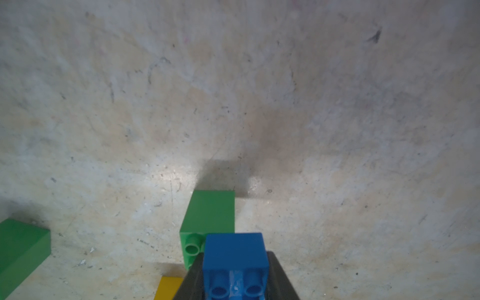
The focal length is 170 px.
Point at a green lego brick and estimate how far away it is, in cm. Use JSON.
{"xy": [210, 210], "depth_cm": 10.4}
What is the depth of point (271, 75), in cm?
8.7
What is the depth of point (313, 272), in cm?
16.6
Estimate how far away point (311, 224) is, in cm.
13.6
